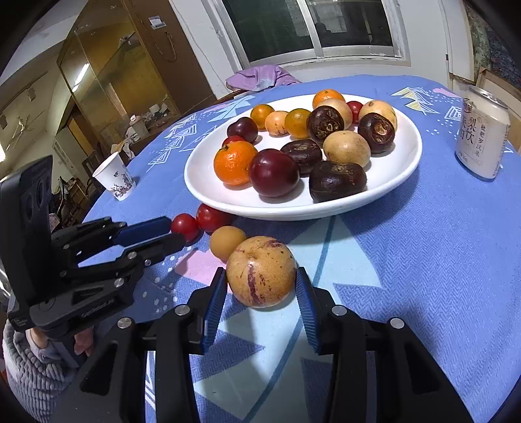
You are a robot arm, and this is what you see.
Which lies at a shorter distance from the camera: the paper cup or the purple cloth? Tell me briefly.
That would be the paper cup.
closer to camera: the dark brown fruit at (331, 181) or the large speckled fruit at (261, 267)? Tell me briefly.
The large speckled fruit is closer to the camera.
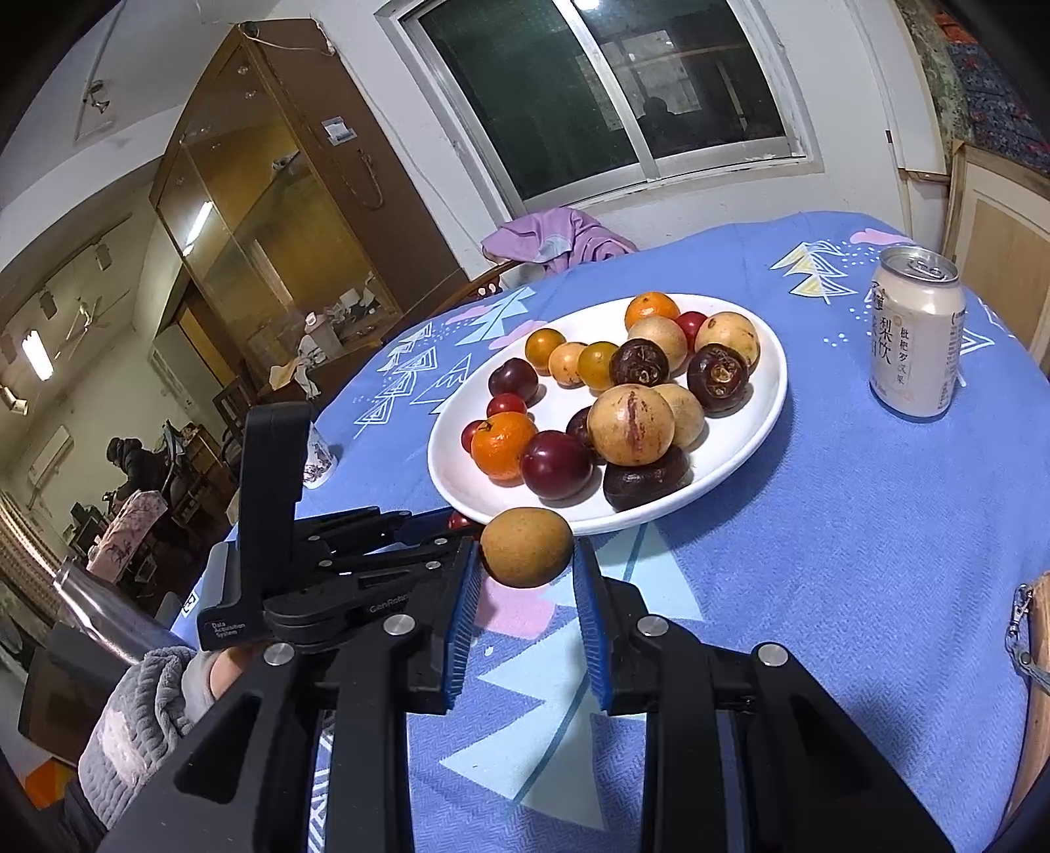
Which lies at a shorter distance from the camera: the white plate or the purple cloth at (559, 238)? Tell me briefly.
That would be the white plate.
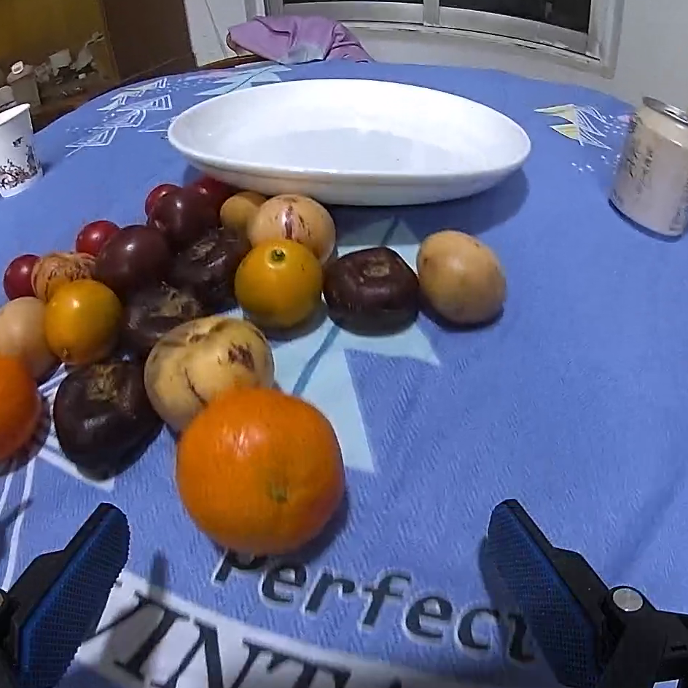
Which lies at a shorter distance from the camera: the can or the orange fruit at (257, 463)? Tell me briefly.
That would be the orange fruit.
